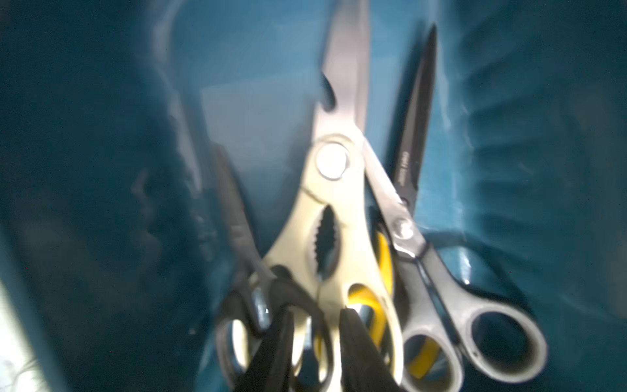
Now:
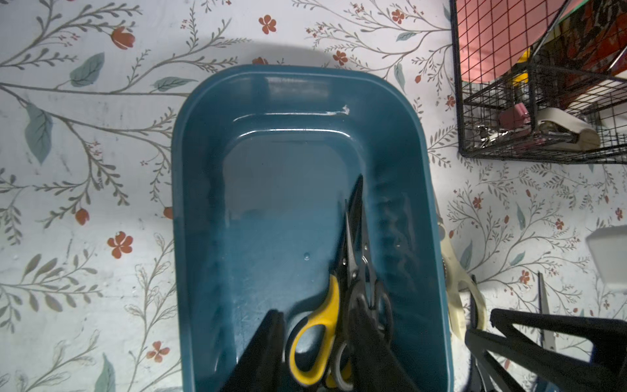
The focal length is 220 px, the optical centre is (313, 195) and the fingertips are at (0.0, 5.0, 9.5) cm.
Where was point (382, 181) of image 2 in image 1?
[476, 23]
